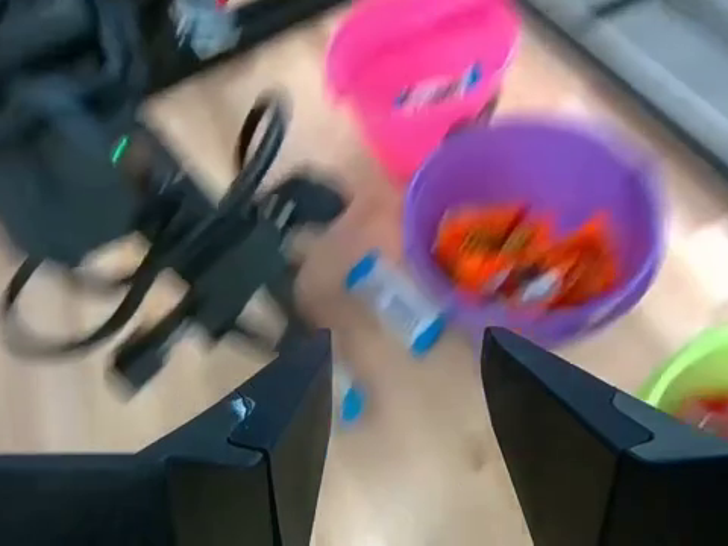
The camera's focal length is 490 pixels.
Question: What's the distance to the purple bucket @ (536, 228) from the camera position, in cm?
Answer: 36.7

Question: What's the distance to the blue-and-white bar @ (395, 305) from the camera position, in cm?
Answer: 39.1

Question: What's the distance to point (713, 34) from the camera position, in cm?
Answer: 156.0

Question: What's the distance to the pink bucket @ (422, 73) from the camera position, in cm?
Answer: 46.3

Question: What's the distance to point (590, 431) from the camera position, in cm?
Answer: 6.6

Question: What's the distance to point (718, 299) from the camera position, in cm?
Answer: 35.1

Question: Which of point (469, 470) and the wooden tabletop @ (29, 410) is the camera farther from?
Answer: wooden tabletop @ (29, 410)

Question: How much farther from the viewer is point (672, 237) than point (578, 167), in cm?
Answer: 5.6

